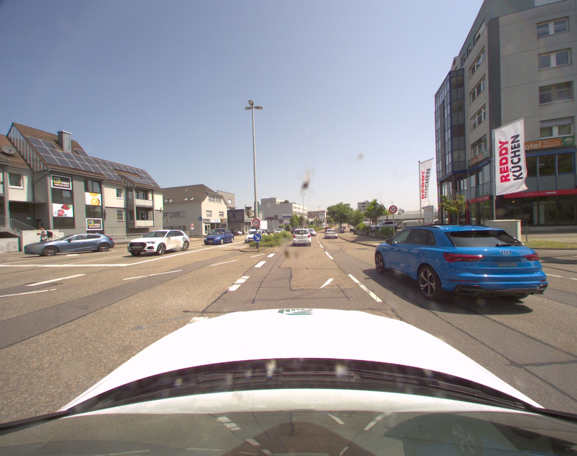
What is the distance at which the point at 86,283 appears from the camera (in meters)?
6.46

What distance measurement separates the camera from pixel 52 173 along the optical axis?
22136 millimetres

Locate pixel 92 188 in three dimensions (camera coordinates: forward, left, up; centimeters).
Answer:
(2580, 2390, 450)

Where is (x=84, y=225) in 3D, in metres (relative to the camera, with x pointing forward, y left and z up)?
(24.41, 23.57, 0.14)

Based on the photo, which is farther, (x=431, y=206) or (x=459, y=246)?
(x=431, y=206)

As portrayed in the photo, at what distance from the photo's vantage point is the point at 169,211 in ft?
161

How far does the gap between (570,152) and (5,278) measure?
37092 mm

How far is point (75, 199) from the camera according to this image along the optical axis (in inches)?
938

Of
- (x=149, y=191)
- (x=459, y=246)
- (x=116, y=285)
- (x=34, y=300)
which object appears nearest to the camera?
(x=459, y=246)

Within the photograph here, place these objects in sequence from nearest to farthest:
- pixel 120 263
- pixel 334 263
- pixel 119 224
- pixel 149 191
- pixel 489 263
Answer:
pixel 489 263, pixel 334 263, pixel 120 263, pixel 119 224, pixel 149 191

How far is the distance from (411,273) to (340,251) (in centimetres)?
902

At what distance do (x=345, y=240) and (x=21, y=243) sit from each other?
2965 centimetres

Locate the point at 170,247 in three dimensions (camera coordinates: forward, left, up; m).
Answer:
(14.27, 8.06, -1.33)

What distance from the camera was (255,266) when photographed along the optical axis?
8956 mm

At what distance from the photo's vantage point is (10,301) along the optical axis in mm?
4831

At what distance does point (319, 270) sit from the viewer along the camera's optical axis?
7.95 metres

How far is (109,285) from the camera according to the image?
19.9 feet

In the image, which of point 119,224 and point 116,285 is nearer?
point 116,285

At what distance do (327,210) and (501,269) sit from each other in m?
69.9

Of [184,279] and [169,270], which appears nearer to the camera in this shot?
[184,279]

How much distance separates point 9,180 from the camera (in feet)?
65.4

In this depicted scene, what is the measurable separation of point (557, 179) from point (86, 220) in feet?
157

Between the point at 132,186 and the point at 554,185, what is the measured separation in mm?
47927
